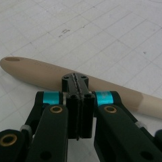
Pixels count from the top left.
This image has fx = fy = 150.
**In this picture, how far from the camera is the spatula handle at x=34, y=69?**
10.6 cm.

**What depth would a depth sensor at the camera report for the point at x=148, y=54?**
14.9 cm.

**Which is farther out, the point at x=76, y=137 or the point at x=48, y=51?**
The point at x=48, y=51.

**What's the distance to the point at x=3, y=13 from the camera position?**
18.0 cm.

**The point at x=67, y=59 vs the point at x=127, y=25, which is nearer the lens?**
The point at x=67, y=59.

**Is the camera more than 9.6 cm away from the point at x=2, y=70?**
Yes.

